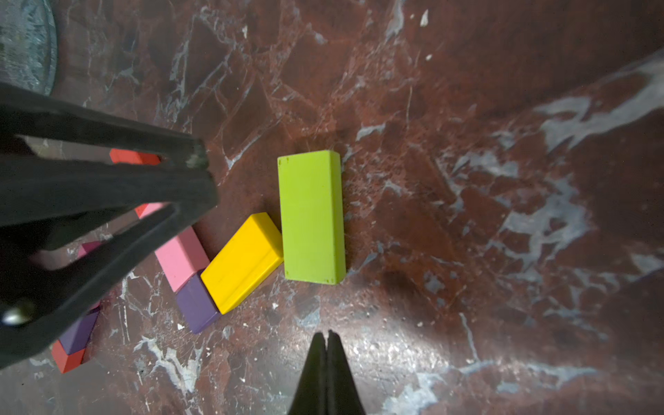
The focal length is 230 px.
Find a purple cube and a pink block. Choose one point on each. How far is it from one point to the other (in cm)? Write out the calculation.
Purple cube: at (201, 313), depth: about 15.4 cm
Pink block: at (181, 255), depth: about 15.9 cm
Difference in the image plane: about 3.8 cm
Depth difference = 15.9 - 15.4 = 0.5 cm
Distance = sqrt(difference in the image plane^2 + depth difference^2) = sqrt(3.8^2 + 0.5^2) = 3.8 cm
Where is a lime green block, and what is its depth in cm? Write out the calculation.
Pixel: (310, 172)
Opposite edges: (281, 219), (342, 216)
Span in the image = sqrt((342 - 281)^2 + (219 - 216)^2) = 61 px
True span: about 3.3 cm
Distance from the camera = focal length * true span / span in the image = 230 * 3.3 / 61 = 12.4 cm
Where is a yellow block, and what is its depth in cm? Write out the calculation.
Pixel: (250, 257)
Opposite edges: (226, 245), (262, 281)
Span in the image = sqrt((262 - 226)^2 + (281 - 245)^2) = 51 px
True span: about 3.1 cm
Distance from the camera = focal length * true span / span in the image = 230 * 3.1 / 51 = 14.0 cm
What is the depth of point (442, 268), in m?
0.106
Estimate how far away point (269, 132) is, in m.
0.140
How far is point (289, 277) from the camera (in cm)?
12.4
